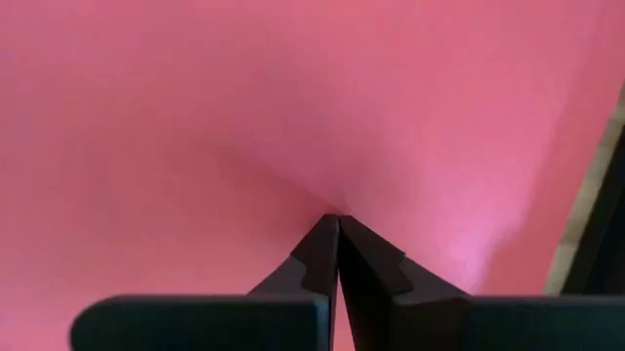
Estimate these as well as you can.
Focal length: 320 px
[INFO] jaw alignment to the pink sheet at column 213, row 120: Left by 38 millimeters, up by 39 millimeters.
